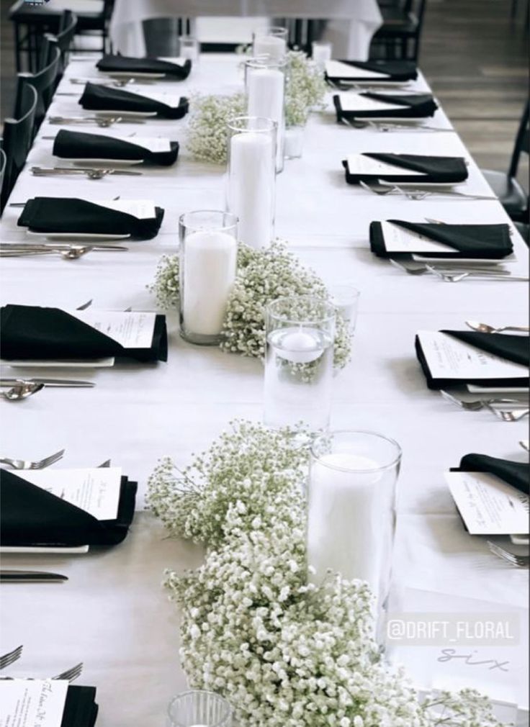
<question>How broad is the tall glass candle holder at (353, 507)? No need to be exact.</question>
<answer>Somewhere near 0.1 m.</answer>
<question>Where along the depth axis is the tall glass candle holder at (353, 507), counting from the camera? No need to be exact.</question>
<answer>It's roughly 1.9 m from the lens.</answer>
